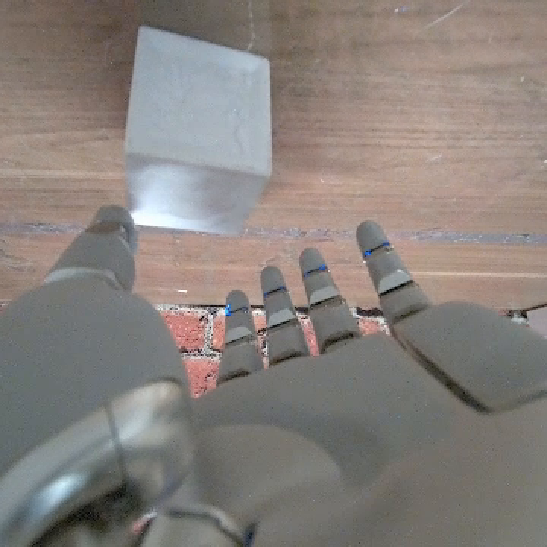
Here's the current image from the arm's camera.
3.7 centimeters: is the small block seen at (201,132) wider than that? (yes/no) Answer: Yes.
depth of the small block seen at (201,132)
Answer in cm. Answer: 12.3
